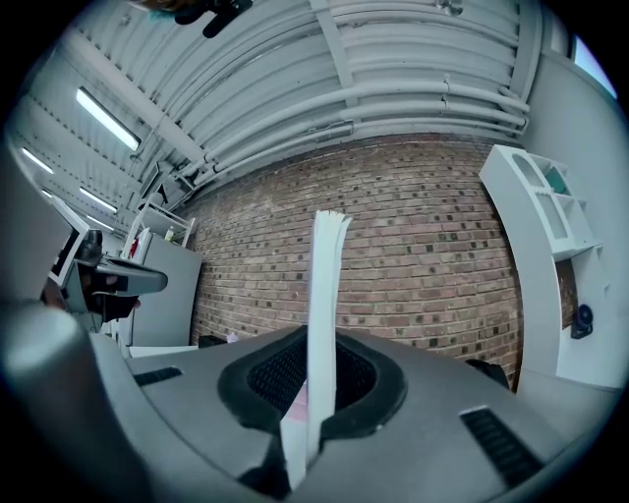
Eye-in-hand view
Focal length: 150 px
Need depth of the spot at (276,194) from the camera. Use cm.
That's 119.6 centimeters.
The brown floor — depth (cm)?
I don't see a brown floor.
What's the distance to the notebook from the camera position (cm)?
Roughly 9.8 centimeters.
How far from the camera would you say the spot at (213,296) is (cm)?
The depth is 105.8 centimeters.
